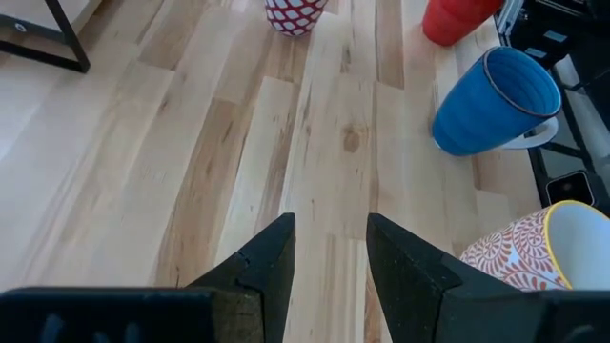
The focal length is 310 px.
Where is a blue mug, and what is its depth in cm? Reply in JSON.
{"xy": [502, 101], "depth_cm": 27.9}
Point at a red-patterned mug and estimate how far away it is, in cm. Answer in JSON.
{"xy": [547, 253], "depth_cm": 20.8}
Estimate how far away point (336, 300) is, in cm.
26.1
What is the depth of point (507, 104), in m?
0.278
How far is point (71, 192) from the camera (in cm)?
24.2
